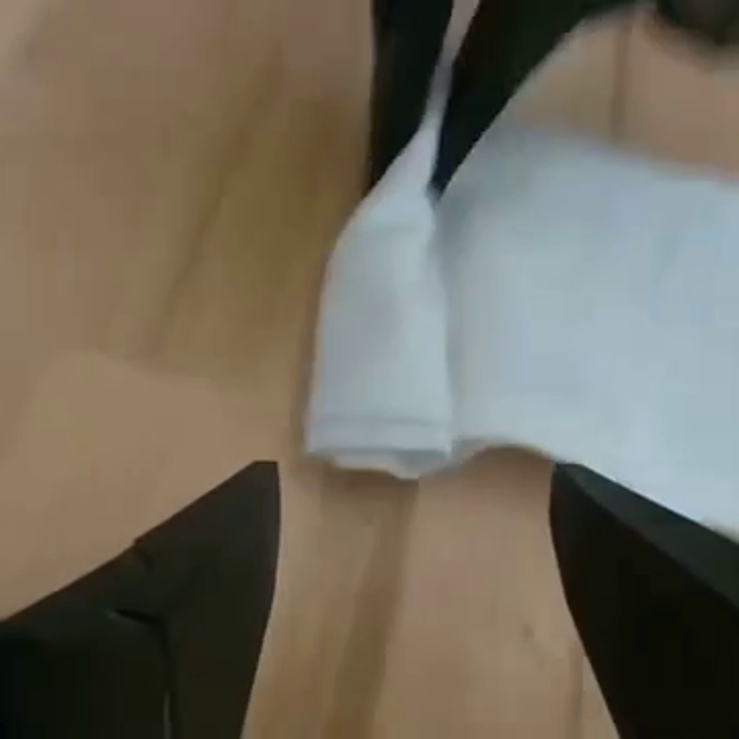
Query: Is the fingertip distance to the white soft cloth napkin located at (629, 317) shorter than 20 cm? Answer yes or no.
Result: yes
